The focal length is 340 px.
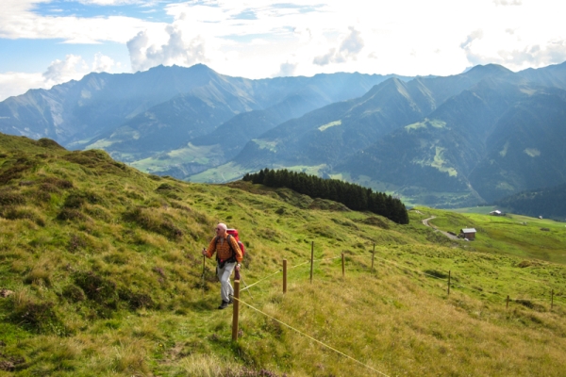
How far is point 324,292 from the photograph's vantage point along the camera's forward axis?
1912 centimetres

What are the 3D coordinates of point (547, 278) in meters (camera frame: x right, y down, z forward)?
(34.91, 11.89, 45.50)

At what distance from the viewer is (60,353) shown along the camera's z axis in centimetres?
959

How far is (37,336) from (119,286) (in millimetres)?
3975

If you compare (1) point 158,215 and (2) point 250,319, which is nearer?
(2) point 250,319

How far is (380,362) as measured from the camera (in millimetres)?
14109

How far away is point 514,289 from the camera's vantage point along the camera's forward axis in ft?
123

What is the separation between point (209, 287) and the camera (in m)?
17.8

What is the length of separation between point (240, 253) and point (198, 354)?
5.48m

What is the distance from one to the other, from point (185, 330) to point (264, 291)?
6570mm

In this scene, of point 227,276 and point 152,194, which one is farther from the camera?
point 152,194

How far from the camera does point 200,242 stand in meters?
23.0

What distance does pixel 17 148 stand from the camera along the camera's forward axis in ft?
182

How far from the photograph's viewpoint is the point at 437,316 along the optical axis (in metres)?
22.1

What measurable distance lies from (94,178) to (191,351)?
2909 cm

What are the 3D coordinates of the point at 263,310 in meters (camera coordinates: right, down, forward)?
(-0.78, 4.95, 13.96)

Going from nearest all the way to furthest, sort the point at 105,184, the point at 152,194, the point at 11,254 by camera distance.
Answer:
the point at 11,254 → the point at 105,184 → the point at 152,194

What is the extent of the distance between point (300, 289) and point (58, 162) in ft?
92.4

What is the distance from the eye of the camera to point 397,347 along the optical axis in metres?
15.9

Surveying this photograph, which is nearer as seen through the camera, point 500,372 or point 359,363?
point 359,363

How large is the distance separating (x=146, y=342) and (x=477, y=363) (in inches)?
614

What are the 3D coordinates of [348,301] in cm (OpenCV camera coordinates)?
(371, 637, 1950)

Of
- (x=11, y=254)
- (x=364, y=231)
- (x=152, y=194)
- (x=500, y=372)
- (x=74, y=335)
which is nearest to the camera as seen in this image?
(x=74, y=335)
